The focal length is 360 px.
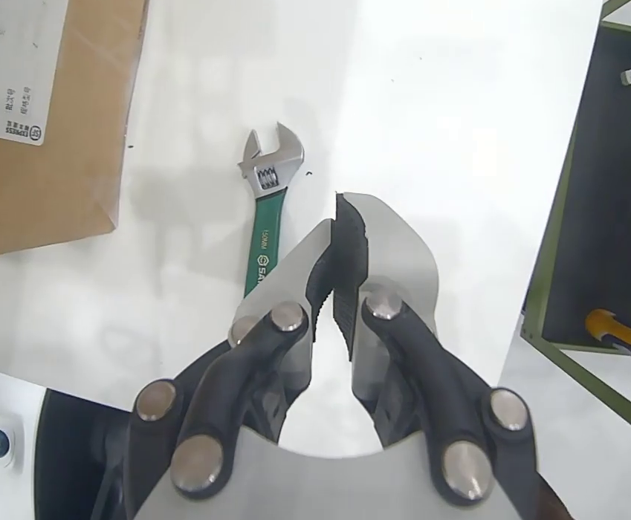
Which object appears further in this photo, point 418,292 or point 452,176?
point 452,176

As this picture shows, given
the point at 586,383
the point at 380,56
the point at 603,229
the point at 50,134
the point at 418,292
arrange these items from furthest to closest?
1. the point at 603,229
2. the point at 586,383
3. the point at 380,56
4. the point at 50,134
5. the point at 418,292

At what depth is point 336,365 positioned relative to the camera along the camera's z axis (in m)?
0.262

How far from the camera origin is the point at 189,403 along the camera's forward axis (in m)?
0.077

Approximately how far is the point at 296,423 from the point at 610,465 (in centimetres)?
116.2

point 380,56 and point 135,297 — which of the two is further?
point 135,297

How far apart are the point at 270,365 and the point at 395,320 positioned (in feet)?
0.100

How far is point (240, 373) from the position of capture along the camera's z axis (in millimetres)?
77

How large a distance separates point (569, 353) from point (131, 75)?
1.033 meters

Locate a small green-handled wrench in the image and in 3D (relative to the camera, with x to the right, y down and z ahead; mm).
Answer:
(268, 192), at (-34, -44, 237)

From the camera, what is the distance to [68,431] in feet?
2.144

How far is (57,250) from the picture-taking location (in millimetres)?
265

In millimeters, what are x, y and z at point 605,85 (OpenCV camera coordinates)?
(588, -351, 634)

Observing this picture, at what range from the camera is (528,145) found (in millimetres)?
221

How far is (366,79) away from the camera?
0.729ft

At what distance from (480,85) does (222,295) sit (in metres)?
0.228

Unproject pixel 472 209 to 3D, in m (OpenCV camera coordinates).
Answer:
(0.103, -0.033, 0.233)

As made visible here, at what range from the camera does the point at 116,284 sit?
267mm
